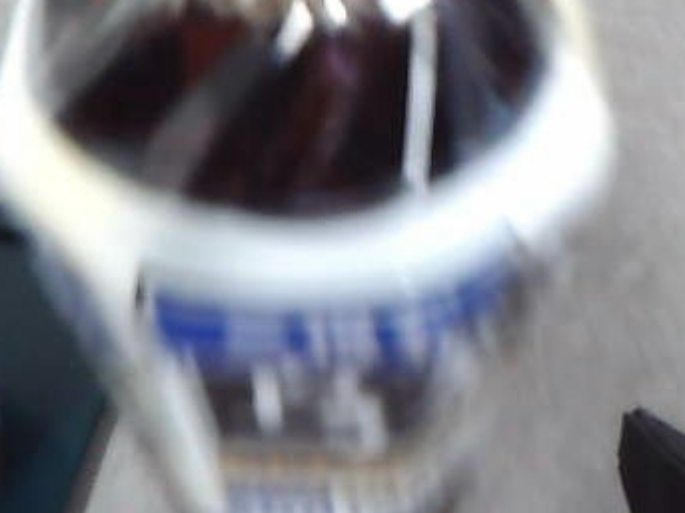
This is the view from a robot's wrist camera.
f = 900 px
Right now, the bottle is 6 cm from the gripper tips.
